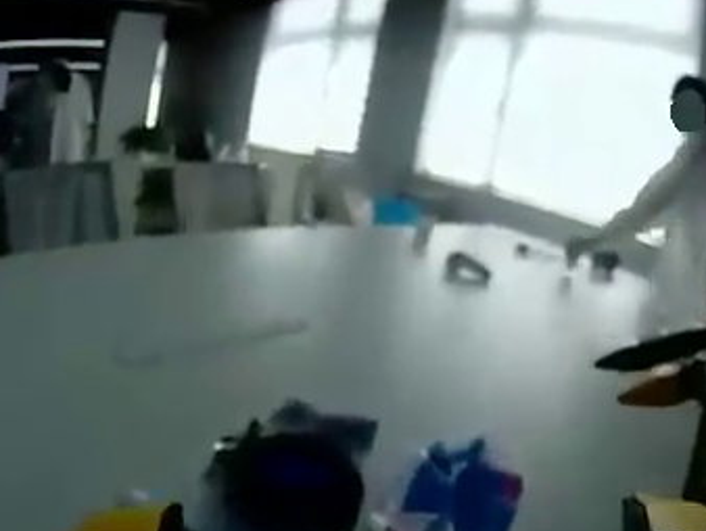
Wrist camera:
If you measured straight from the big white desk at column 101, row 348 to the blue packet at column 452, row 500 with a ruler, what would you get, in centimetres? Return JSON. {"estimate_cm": 47.2}
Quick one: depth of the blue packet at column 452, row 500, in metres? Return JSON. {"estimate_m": 0.320}
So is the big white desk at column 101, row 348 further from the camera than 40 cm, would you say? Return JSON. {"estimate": true}
